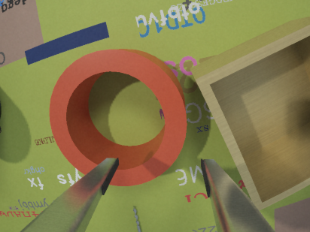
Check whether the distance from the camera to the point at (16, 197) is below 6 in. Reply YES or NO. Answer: NO.
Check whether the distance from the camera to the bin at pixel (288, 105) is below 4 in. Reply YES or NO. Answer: NO.
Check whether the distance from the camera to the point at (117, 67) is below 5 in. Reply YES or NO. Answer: NO.
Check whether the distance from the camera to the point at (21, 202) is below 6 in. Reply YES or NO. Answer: NO.
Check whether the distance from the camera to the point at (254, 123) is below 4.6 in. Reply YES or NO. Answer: NO.
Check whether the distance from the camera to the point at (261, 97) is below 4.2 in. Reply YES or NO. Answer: NO.
